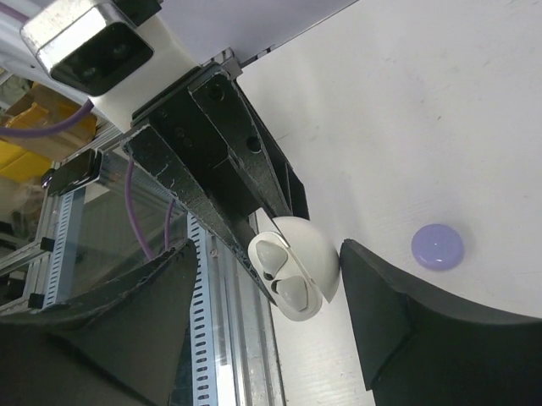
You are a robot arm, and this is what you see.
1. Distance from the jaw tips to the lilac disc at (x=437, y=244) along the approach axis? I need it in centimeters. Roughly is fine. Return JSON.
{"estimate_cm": 10}
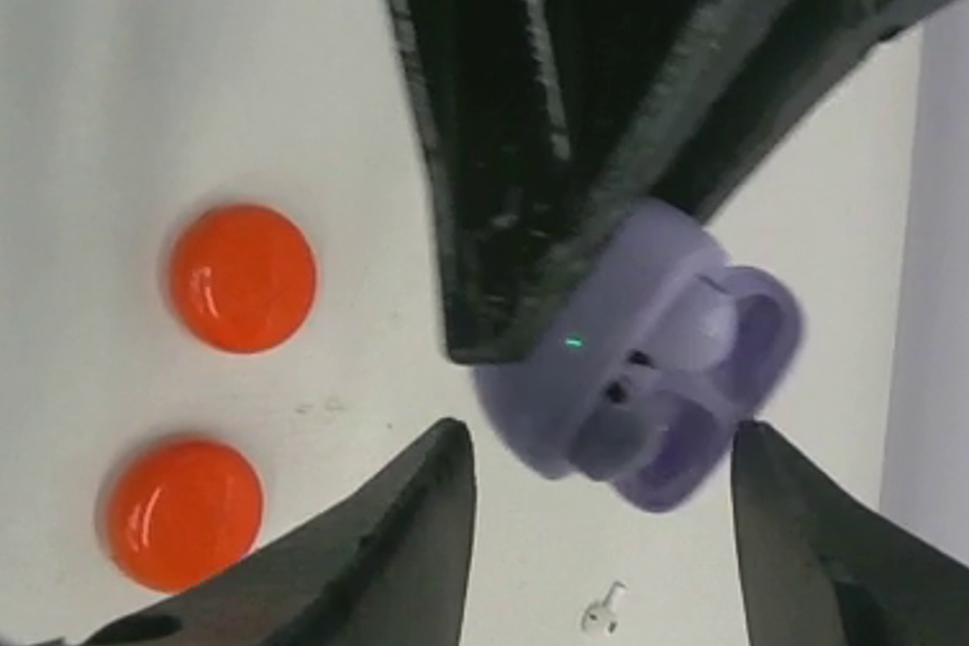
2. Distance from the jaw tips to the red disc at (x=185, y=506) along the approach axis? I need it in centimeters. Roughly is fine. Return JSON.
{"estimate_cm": 7}
